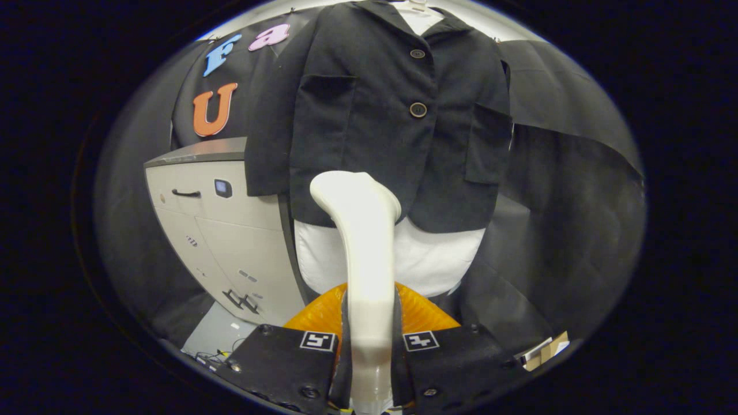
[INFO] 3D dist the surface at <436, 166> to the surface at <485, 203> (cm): 11.9
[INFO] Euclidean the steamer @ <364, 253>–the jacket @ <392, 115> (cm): 19.1
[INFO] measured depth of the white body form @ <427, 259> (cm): 29.4
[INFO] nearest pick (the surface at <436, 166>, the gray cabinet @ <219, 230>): surface at <436, 166>
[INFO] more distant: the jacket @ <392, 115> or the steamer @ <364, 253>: jacket
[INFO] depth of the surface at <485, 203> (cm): 26.9
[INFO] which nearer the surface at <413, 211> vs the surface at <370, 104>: surface at <370, 104>
